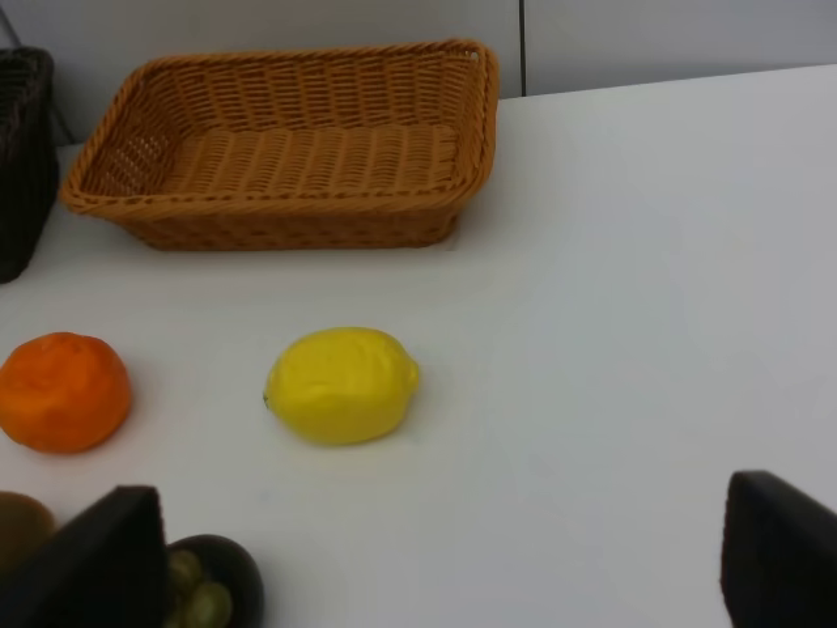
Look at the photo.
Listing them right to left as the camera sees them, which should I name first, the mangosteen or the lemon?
the lemon
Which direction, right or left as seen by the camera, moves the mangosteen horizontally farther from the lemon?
left
